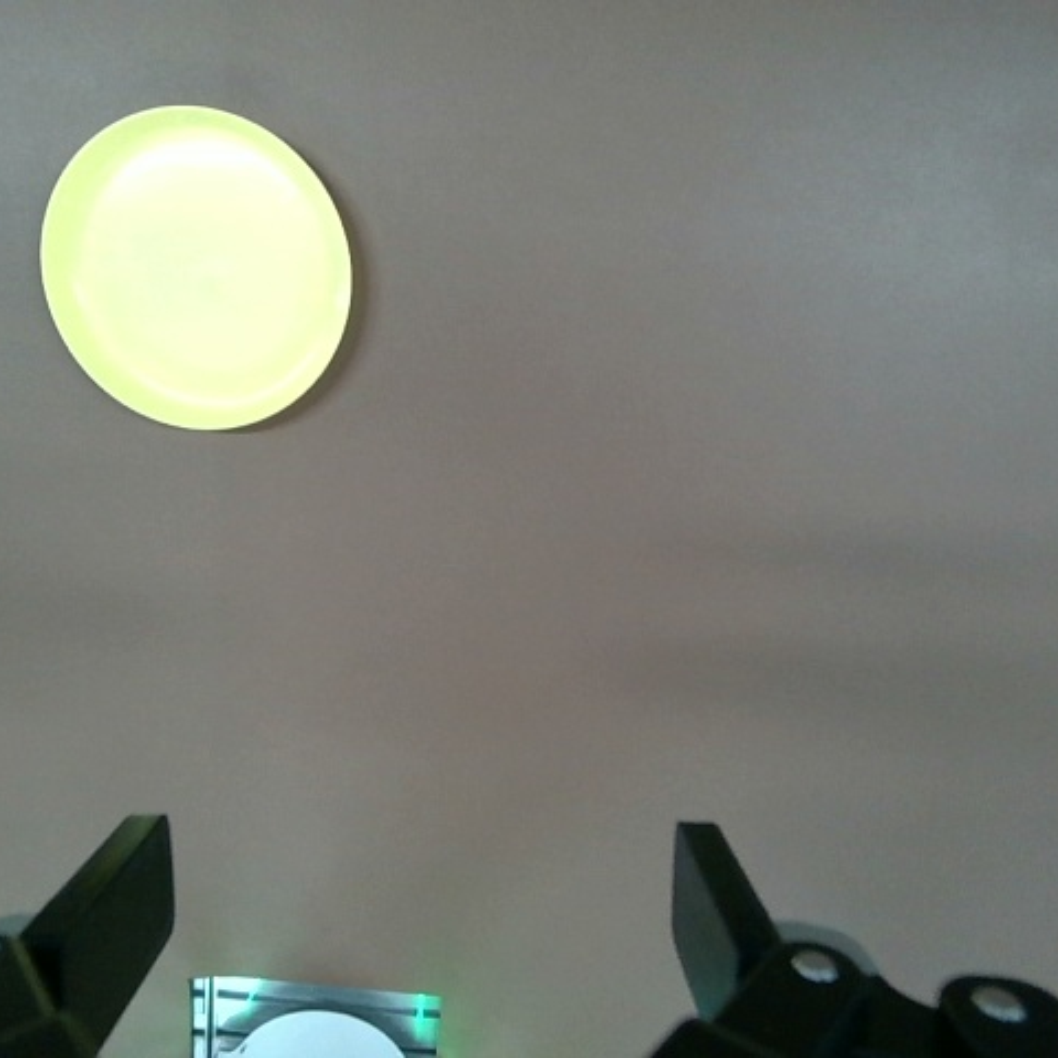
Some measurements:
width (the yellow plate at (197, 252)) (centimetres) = 18.4
